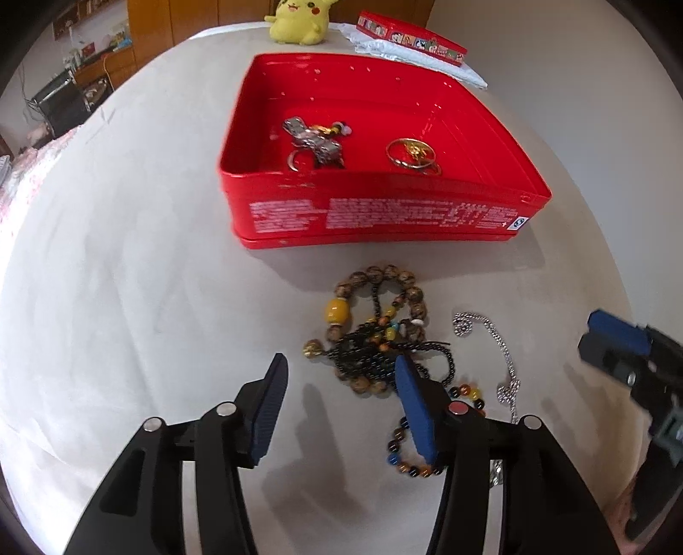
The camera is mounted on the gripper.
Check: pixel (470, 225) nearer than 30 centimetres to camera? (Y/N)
Y

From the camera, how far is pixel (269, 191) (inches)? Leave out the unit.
4.8

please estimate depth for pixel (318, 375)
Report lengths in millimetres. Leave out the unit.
146

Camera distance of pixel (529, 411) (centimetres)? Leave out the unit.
15.2

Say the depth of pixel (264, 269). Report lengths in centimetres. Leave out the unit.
16.6

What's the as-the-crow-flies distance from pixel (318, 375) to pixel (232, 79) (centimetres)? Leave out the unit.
41.7

